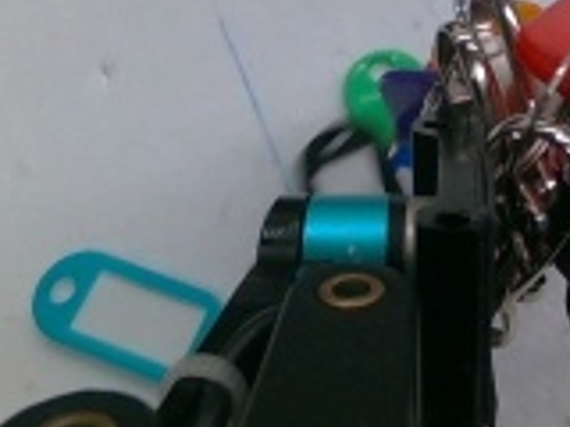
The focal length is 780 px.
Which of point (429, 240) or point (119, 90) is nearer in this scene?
point (429, 240)

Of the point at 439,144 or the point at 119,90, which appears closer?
the point at 439,144

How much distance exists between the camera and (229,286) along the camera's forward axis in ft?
0.628

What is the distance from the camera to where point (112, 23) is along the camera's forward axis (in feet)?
0.728

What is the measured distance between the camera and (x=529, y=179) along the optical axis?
0.103 m

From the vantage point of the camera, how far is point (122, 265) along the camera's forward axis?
0.199m

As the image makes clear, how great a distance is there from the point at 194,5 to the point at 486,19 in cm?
11.0

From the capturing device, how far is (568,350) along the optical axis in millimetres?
169

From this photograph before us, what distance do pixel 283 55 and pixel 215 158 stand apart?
0.033 m

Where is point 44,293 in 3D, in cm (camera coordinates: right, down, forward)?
(-5.4, 1.8, 20.0)

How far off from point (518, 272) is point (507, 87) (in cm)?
3.3

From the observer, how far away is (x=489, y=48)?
124 mm

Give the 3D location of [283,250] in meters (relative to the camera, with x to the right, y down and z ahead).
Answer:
(0.000, 0.004, 0.086)

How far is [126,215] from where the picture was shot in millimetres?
203

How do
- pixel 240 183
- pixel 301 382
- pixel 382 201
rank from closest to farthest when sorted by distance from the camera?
pixel 301 382, pixel 382 201, pixel 240 183

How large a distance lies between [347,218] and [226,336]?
0.060 feet

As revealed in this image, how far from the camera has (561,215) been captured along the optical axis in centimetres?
10.0

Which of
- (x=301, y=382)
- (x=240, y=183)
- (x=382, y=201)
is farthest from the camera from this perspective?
(x=240, y=183)

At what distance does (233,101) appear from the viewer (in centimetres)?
20.7

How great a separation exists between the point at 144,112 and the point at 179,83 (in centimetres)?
1.2

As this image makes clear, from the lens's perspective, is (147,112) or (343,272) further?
(147,112)

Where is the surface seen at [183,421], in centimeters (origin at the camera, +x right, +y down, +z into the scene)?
(-0.8, 1.6, 6.7)
